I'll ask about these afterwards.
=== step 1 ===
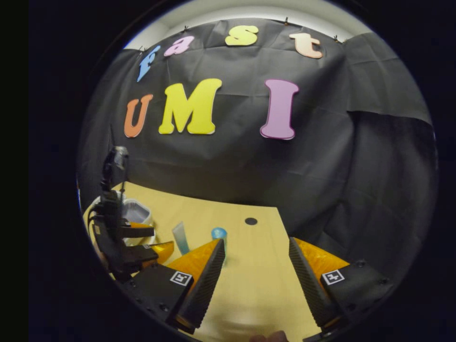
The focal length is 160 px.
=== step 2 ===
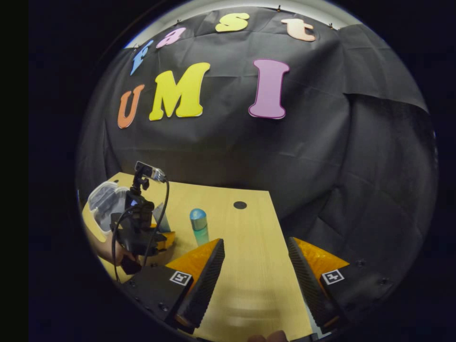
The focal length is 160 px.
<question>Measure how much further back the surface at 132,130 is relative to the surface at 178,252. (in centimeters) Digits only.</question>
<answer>38.5</answer>
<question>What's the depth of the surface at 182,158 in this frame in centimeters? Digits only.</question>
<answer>77.9</answer>
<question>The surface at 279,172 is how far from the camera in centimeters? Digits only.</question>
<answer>74.2</answer>
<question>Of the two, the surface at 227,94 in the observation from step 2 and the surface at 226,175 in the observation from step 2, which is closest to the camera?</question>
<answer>surface at 227,94 in the observation from step 2</answer>
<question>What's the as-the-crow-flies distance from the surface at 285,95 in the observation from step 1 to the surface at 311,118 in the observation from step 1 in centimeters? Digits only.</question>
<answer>18.1</answer>
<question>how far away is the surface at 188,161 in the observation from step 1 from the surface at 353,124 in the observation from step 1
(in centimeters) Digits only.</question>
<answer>91.0</answer>
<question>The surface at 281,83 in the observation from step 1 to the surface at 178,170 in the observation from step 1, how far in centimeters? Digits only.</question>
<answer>71.8</answer>
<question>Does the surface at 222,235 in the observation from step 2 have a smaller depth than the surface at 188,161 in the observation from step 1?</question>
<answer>yes</answer>
